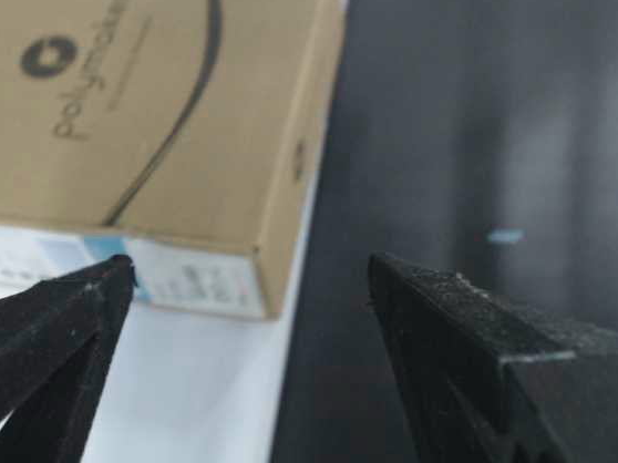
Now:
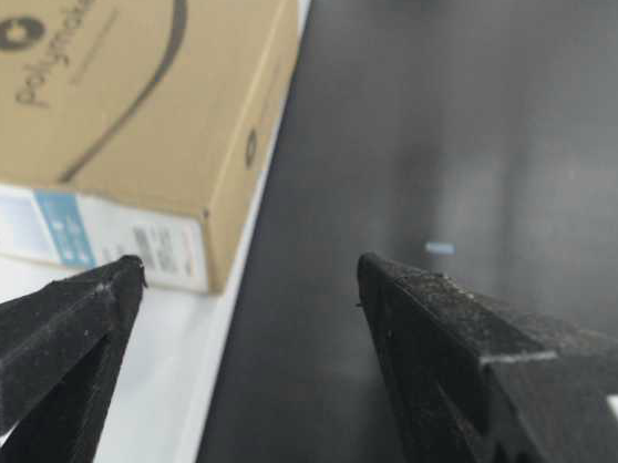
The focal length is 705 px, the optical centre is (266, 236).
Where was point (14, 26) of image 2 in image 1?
[46, 48]
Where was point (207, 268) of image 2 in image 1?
[262, 297]
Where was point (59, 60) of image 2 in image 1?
[94, 83]
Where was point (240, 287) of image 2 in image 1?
[299, 302]
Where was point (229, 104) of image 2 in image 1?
[273, 121]
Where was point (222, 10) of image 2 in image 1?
[258, 8]
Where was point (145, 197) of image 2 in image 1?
[192, 237]
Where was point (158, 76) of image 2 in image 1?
[197, 95]
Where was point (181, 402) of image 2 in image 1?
[246, 434]
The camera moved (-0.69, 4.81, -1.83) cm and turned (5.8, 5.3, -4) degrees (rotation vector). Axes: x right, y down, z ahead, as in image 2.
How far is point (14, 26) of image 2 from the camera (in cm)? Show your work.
Match in image 1: (46, 48)
Lens distortion: small
With the camera's turn undone = (46, 48) rotated by (-5.8, -5.3, 4) degrees = (-10, 101)
Shift in y = 101 - 26 = 75 px
Pixels from centre = 101 - 236 = -135 px
Depth = (focal length · move down - pixels from centre · move ahead) / shift = (705 · 4.81 - (-135) · (-1.83)) / 75 = (3391.05 - 247.05) / 75 = 3144 / 75 = 41.9 cm
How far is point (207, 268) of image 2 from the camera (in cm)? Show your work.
Match in image 1: (262, 297)
Lens distortion: small
With the camera's turn undone = (262, 297) rotated by (-5.8, -5.3, 4) degrees = (189, 368)
Shift in y = 368 - 268 = 100 px
Pixels from centre = 368 - 236 = 132 px
Depth = (focal length · move down - pixels from centre · move ahead) / shift = (705 · 4.81 - 132 · (-1.83)) / 100 = (3391.05 - (-241.56)) / 100 = 3632.61 / 100 = 36.3 cm
